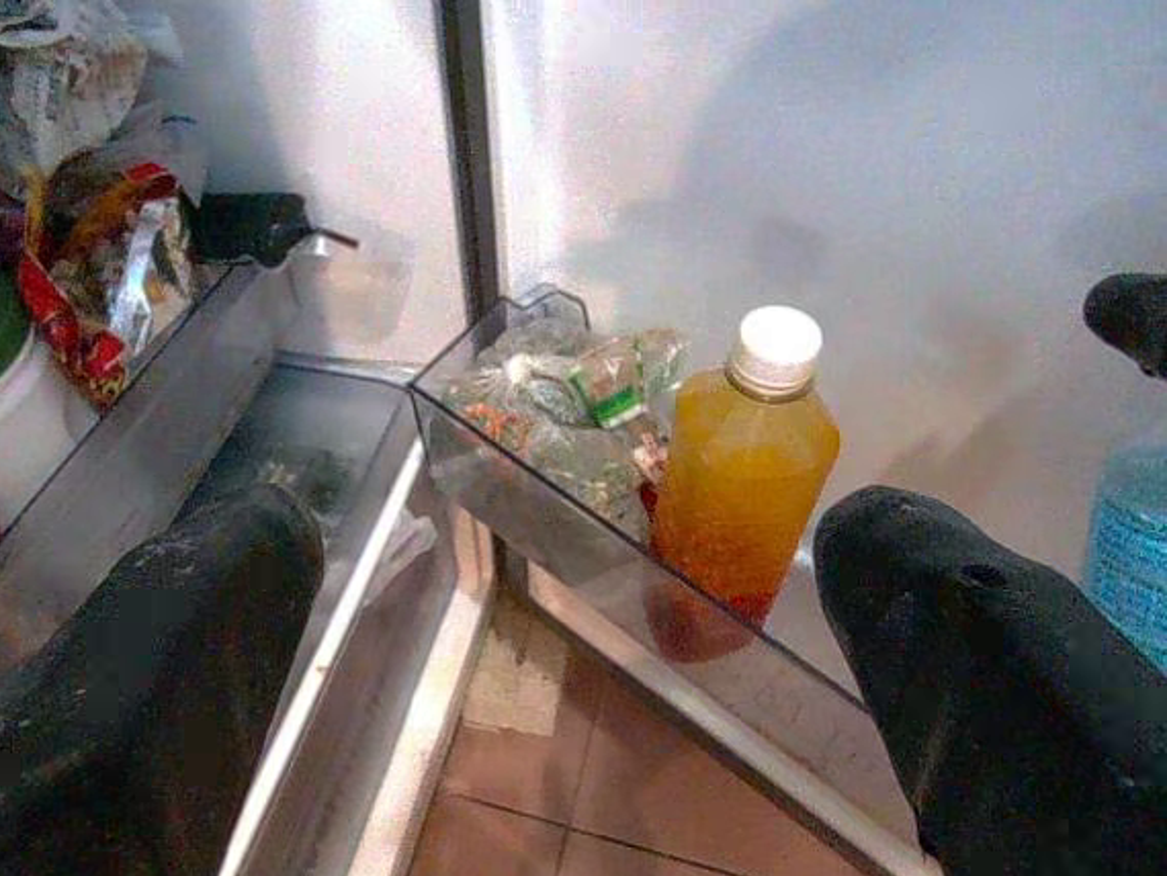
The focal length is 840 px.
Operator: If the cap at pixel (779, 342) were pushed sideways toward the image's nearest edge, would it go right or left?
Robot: right
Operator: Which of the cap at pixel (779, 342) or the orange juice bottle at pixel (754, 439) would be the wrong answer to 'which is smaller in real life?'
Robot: the orange juice bottle
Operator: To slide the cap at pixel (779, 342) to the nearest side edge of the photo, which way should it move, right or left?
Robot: right
